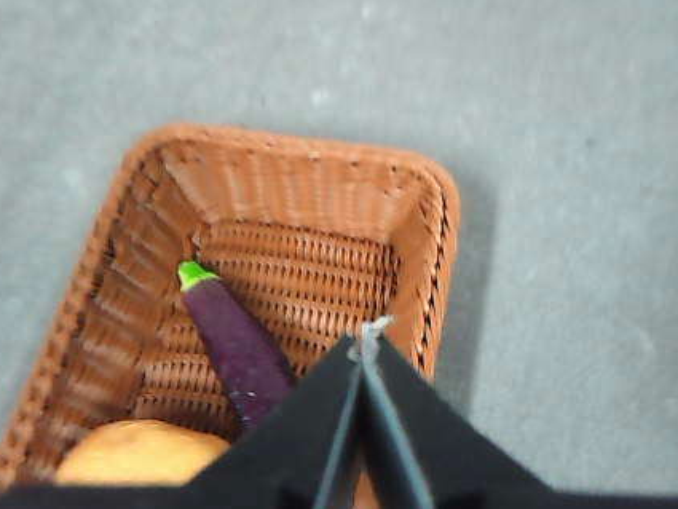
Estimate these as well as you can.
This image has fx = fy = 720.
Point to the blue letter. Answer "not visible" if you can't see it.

not visible

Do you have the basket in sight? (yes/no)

Yes

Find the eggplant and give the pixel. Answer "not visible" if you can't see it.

(x=235, y=343)

